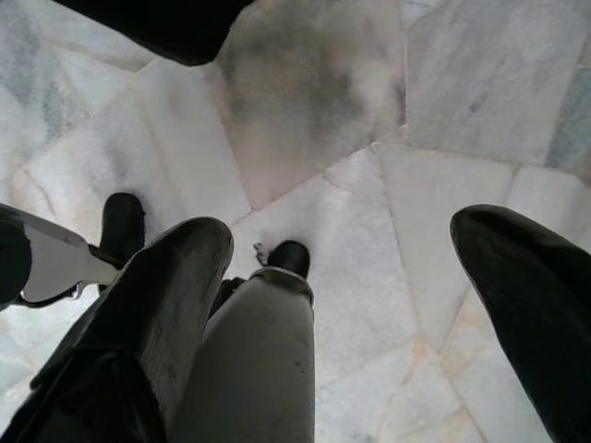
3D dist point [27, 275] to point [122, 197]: 279 mm
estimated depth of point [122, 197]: 609 mm
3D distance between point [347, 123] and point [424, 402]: 490 mm
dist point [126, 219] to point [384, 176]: 421 mm
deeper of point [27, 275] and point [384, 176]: point [384, 176]
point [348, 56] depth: 588 mm
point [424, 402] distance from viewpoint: 634 mm
